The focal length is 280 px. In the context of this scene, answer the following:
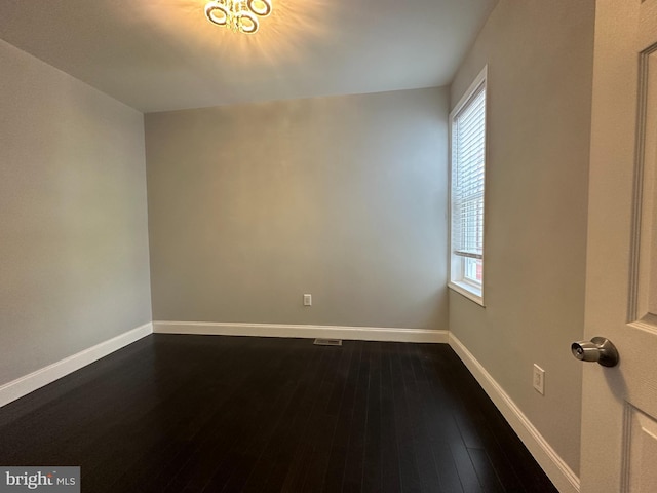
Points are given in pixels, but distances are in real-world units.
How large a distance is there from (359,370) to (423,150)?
2.19m

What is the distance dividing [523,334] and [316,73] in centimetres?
253

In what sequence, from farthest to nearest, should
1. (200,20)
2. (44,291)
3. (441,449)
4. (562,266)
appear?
(44,291) → (200,20) → (441,449) → (562,266)

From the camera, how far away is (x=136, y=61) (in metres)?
2.27

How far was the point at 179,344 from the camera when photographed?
2.99 meters

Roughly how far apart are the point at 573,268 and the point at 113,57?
3331 millimetres

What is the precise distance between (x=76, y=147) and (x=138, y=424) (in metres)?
2.40

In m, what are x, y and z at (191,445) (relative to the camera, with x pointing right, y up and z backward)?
(-0.76, -1.10, -1.55)

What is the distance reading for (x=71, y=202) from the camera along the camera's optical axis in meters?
2.46

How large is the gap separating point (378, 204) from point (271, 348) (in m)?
1.85

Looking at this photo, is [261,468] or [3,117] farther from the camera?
[3,117]

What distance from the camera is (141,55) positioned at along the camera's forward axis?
2.20 metres

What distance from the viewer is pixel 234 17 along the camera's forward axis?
5.67 feet

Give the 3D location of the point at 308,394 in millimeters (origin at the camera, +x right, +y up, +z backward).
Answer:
(-145, -1071, -2008)

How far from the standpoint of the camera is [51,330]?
2297mm

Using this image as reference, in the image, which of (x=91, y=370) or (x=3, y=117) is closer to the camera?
(x=3, y=117)

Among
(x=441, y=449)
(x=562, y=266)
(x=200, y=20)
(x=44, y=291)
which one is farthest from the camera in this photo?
(x=44, y=291)

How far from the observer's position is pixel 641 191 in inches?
21.0

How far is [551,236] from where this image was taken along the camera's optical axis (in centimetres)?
130

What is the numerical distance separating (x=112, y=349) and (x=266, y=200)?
2176 millimetres

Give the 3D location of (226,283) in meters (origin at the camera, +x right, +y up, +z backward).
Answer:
(-1.18, -0.43, -3.21)

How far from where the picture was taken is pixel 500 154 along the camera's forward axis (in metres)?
1.77

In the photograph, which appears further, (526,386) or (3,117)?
(3,117)
